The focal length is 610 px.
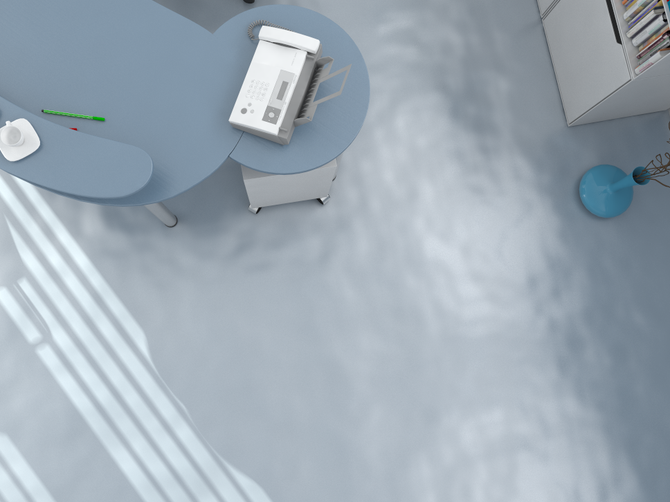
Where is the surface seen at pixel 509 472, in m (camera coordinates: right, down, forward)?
(0.79, 1.01, 2.79)

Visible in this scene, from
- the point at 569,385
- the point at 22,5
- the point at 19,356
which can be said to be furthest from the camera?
the point at 569,385

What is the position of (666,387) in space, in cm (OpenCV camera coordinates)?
(157, 65, 290)

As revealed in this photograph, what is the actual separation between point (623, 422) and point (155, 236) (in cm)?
233

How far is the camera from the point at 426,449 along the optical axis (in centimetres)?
278

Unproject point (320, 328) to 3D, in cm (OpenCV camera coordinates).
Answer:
(-6, 36, 281)

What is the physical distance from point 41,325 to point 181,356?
2.07 feet

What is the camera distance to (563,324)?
2.90 m

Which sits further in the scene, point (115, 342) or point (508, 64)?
point (508, 64)

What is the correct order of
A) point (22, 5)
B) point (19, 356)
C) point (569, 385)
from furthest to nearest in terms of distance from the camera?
point (569, 385) > point (19, 356) > point (22, 5)

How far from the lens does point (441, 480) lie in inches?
109

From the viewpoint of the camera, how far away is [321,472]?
2.73 metres

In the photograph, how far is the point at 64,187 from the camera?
6.26 feet

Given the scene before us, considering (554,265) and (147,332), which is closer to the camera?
(147,332)

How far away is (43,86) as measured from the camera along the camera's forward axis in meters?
2.08

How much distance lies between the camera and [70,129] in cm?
193

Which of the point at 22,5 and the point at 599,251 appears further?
the point at 599,251

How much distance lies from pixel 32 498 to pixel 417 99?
2.49m

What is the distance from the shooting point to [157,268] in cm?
278

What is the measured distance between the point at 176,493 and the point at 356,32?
229 centimetres

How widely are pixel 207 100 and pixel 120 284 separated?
1.07m

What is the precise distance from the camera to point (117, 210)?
280 cm

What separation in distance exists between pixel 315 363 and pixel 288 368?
0.12m
